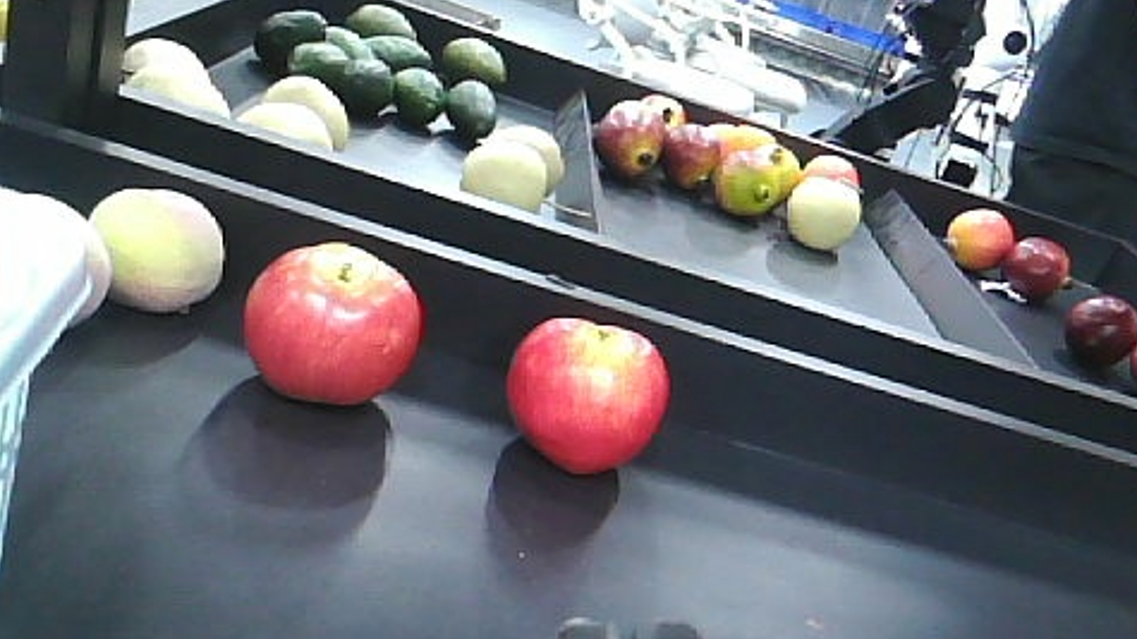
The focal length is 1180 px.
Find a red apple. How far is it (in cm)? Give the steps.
Pixel: (331, 314)
Edges: (245, 323), (422, 323)
Size in the image = 422 − 245 = 177 px
True size ≈ 9.9 cm
Depth = focal length × true size ÷ size in the image = 1180 × 9.9 ÷ 177 = 66.0 cm
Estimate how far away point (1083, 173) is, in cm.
185.4
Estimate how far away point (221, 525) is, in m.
0.57
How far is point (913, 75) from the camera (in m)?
2.50
